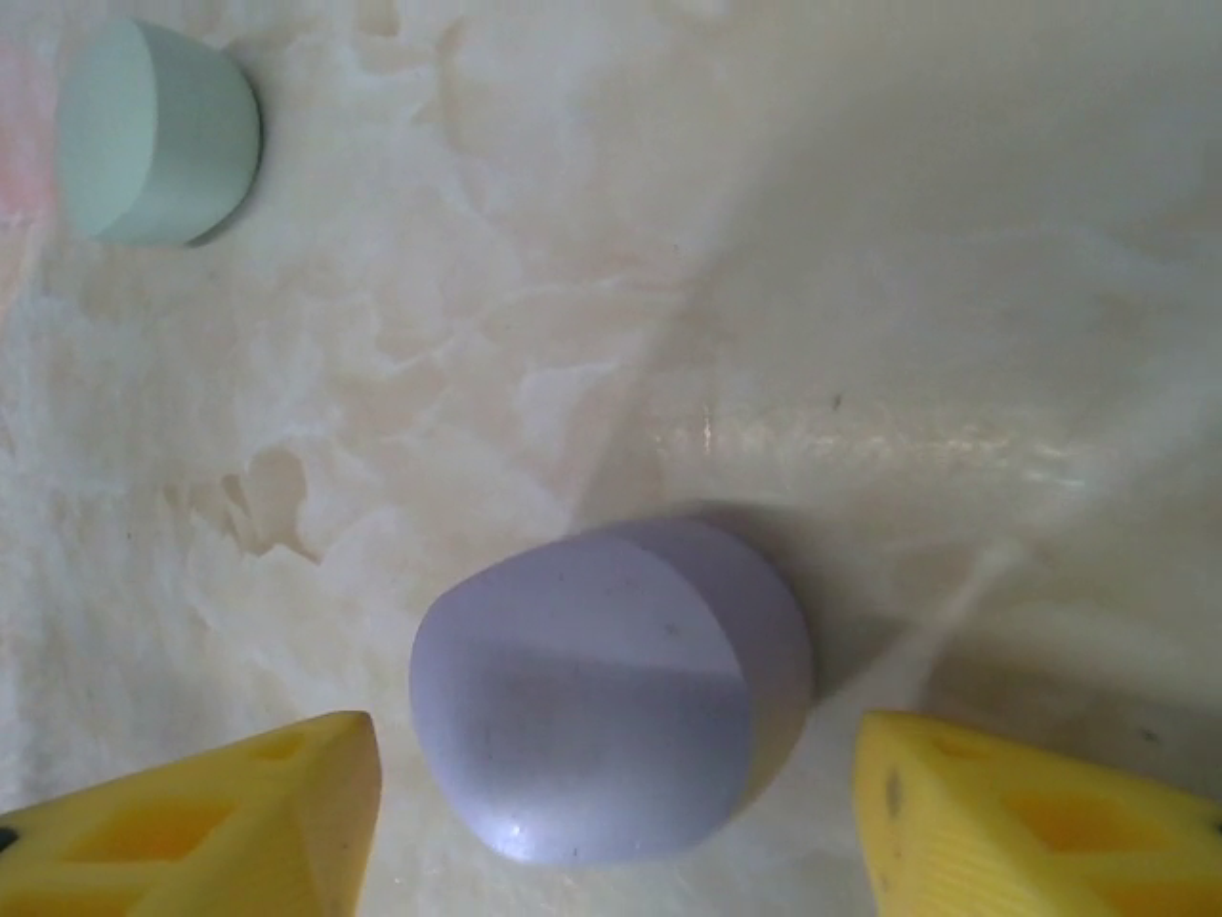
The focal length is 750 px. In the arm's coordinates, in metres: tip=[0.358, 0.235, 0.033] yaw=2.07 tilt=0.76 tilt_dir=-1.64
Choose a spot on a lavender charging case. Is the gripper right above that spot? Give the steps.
Lavender charging case: at (594, 669)
Where the gripper would land: (616, 750)
Offset right in the image ~ 0.004 m
Offset up in the image ~ 0.013 m
Image right, in the arm's axes = (cos(yaw), sin(yaw)) = (cos(2.07), sin(2.07)) = (-0.479, 0.878)
Image up, in the arm's axes = (-sin(yaw), cos(yaw)) = (-0.878, -0.479)
Move = offset right * image right + offset up * image up = 0.004 * (-0.479, 0.878) + 0.013 * (-0.878, -0.479) = (-0.013, -0.003) m
Goal = tip + move = (0.358, 0.235) + (-0.013, -0.003) = (0.345, 0.232) m
Distance to move = sqrt((-0.013)**2 + (-0.003)**2) = 0.013 m
Lined up (within 0.02 m)? 0.013 < 0.02, so yes
